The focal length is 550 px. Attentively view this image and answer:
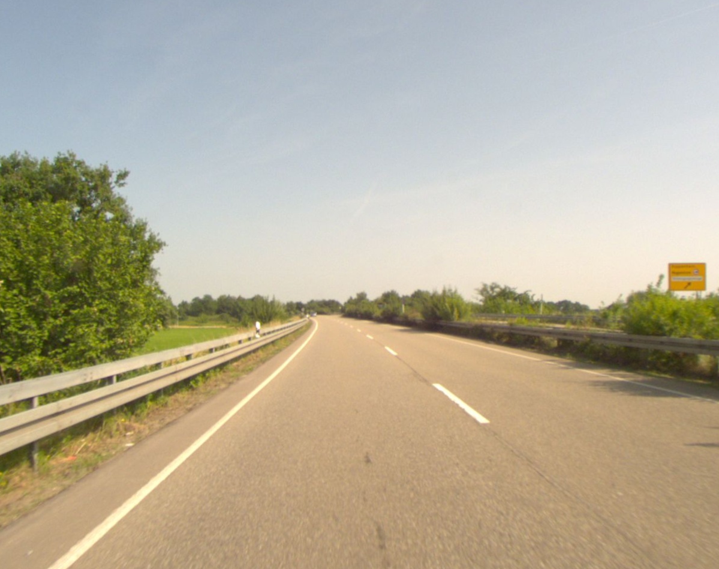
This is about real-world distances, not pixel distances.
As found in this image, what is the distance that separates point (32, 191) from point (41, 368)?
35015 mm

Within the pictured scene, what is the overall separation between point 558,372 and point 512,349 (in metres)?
8.77

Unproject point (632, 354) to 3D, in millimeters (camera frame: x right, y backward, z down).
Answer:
(6893, -14052, 1804)

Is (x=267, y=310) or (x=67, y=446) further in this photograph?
(x=267, y=310)

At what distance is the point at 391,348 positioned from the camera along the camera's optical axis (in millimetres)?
24156

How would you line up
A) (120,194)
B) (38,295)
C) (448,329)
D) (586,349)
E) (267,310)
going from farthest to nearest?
(267,310) → (120,194) → (448,329) → (586,349) → (38,295)

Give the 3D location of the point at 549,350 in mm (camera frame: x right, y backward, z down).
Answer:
(6636, -19390, 2367)

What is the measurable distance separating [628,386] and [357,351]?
42.2ft

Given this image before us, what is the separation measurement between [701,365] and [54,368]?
12.9 m

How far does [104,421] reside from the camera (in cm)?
650

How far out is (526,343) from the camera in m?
21.8

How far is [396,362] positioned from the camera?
17496 mm

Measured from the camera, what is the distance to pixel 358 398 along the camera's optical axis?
10.3m

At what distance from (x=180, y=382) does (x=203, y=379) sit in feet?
9.12

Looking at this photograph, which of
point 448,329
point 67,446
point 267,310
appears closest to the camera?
point 67,446

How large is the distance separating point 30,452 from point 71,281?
690 cm

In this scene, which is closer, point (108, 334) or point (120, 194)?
point (108, 334)

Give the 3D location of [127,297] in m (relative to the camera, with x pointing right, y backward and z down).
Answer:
(-5.11, -11.77, 0.30)

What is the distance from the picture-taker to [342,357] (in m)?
19.8

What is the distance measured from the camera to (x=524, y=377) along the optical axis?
12.5m

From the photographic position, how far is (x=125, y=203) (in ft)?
144

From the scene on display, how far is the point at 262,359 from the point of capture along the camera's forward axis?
66.5 feet

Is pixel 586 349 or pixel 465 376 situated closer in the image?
pixel 465 376
